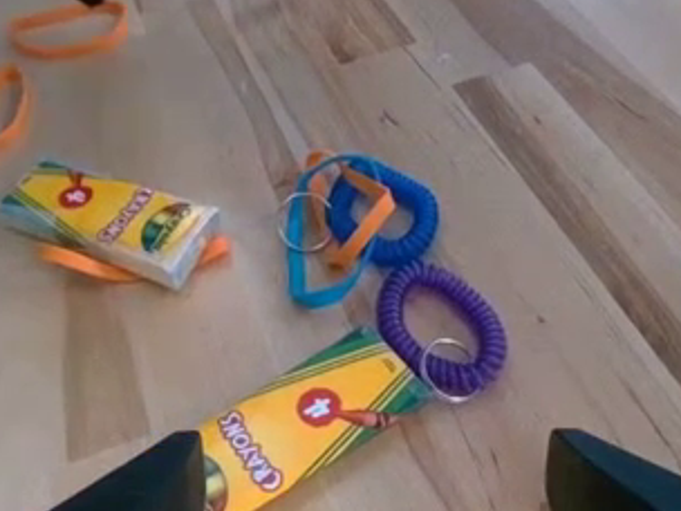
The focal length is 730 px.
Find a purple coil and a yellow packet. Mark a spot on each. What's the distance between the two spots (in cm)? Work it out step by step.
Purple coil: at (458, 377), depth ~ 26.0 cm
Yellow packet: at (285, 433), depth ~ 24.5 cm
Difference across the image ~ 6.4 cm
Depth difference = 26.0 - 24.5 = 1.5 cm
Distance = sqrt(difference across the image**2 + depth difference**2) = sqrt(6.4**2 + 1.5**2) = 6.6 cm
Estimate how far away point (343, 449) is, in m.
0.24
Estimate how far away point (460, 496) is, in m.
0.24
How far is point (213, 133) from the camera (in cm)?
35.5
